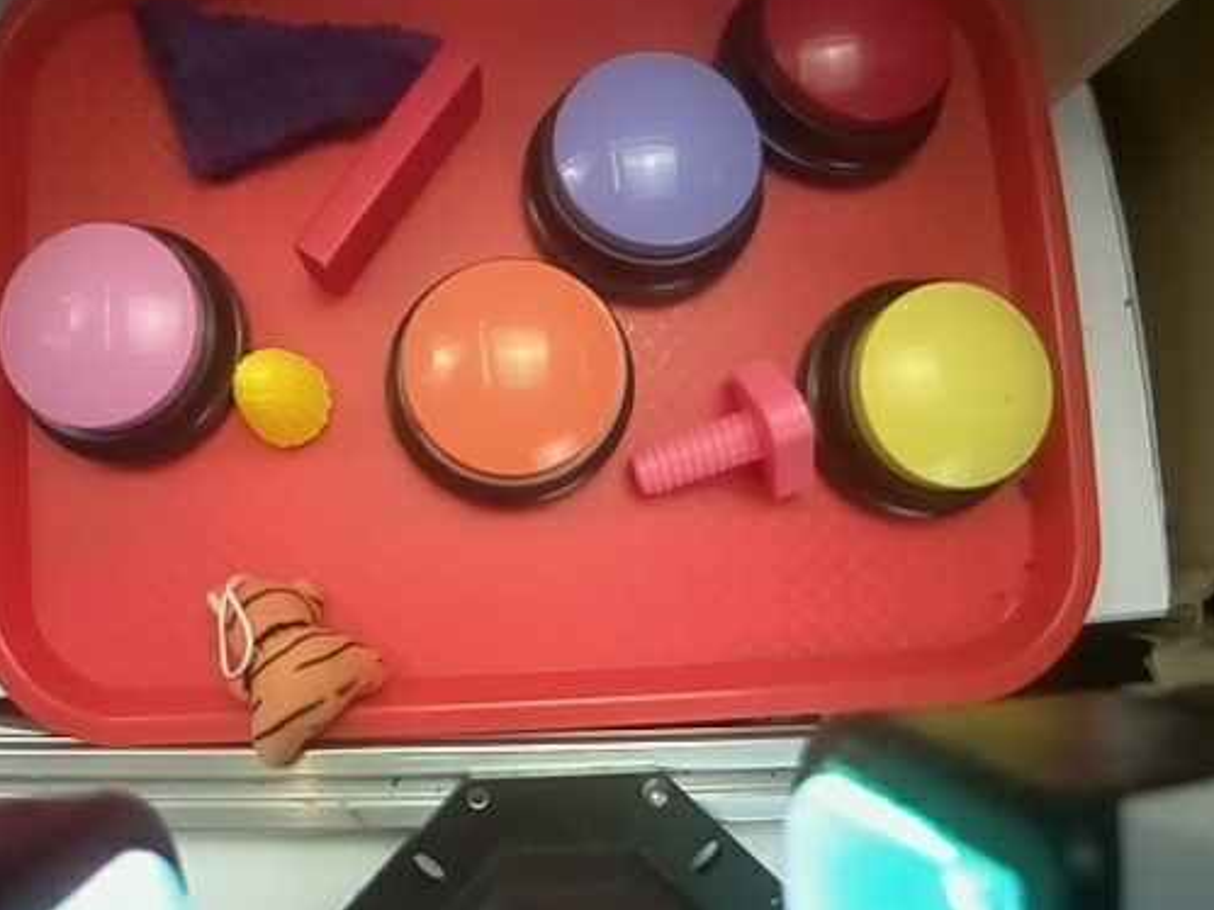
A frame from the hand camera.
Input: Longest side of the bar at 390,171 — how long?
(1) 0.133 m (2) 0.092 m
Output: 2
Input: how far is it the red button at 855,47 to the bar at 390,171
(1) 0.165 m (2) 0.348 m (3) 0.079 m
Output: 1
